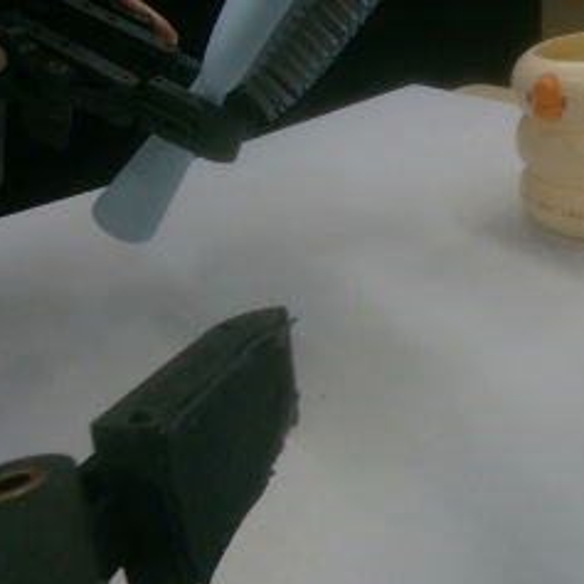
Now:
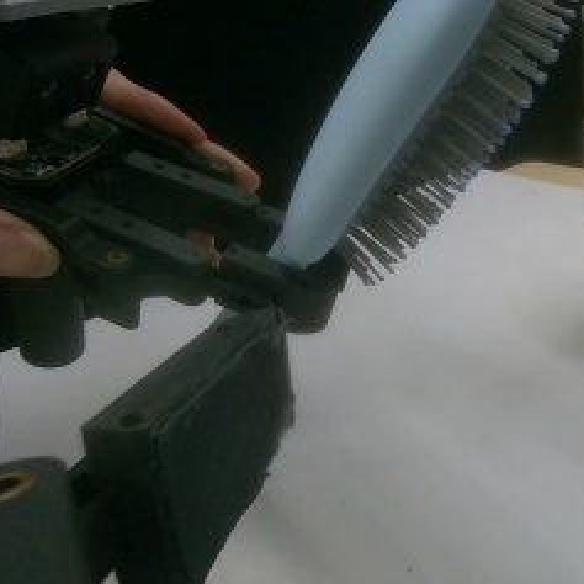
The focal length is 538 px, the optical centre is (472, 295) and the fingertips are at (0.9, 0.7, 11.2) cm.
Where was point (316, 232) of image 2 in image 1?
[229, 63]
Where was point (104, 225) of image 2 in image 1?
[45, 42]
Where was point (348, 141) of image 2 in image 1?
out of view
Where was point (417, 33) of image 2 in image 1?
out of view
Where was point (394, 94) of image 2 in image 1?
out of view
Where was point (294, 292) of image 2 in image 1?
[210, 121]
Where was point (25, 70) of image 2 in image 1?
out of view
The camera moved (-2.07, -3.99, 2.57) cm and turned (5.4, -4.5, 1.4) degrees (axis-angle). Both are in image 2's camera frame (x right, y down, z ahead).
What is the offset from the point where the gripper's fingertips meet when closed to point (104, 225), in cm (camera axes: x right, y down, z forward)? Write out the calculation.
In image 1: (45, 42)
Lens distortion: small
Without the rotation = (45, 42) rotated by (-5.4, 4.5, -1.4) degrees = (119, 122)
Parallax in y = 122 − 225 = -103 px
Pixels from centre = 122 − 295 = -173 px
Depth = (focal length × move down − pixels from centre × move ahead) / parallax = (538 × (-3.99) − (-173) × 2.57) / (-103) = (-2146.62 − (-444.61)) / (-103) = -1702.01 / (-103) = 16.5 cm
Right of the camera = (x − centre x) × depth / focal length = (104 − 472) × 16.5 / 538 = -11.3 cm
Down from the camera = (y − centre y) × depth / focal length = (225 − 295) × 16.5 / 538 = -2.1 cm
From the fingertips = (right, down, depth) − fingertips = (-11.3, -2.1, 16.5) − (0.9, 0.7, 11.2) = (-12.2, -2.8, 5.3) cm
If I closed now, would that point be between the fingertips? no
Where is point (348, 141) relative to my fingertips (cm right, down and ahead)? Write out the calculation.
In image 1: out of view, so can't triangulate
Depth by eye ≈ 14.3 cm
Right of the camera = (x − centre x) × depth / focal length = (348 − 472) × 14.3 / 538 = -3.3 cm
Down from the camera = (y − centre y) × depth / focal length = (141 − 295) × 14.3 / 538 = -4.1 cm
From the fingertips = (right, down, depth) − fingertips = (-3.3, -4.1, 14.3) − (0.9, 0.7, 11.2) = (-4.2, -4.8, 3.1) cm
If I closed now, would that point be between the fingertips? no
